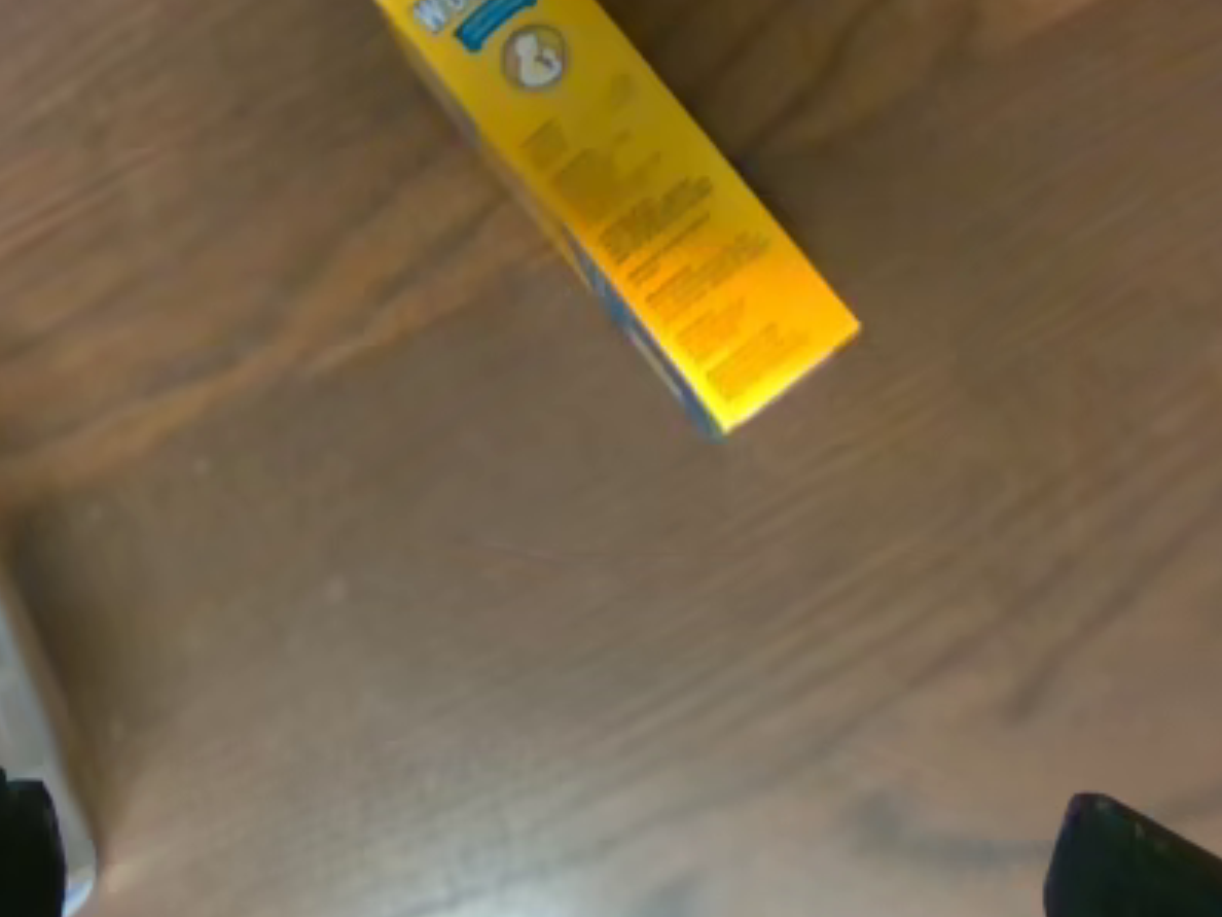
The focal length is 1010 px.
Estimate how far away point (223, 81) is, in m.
0.308
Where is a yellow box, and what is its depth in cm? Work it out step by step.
Pixel: (661, 226)
Opposite edges: (541, 219), (680, 106)
Apparent size = sqrt((680 - 541)**2 + (219 - 106)**2) = 179 px
Real size ~ 4.2 cm
Depth = focal length * real size / apparent size = 1010 * 4.2 / 179 = 23.7 cm
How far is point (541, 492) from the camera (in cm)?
29.8
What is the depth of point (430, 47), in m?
0.244
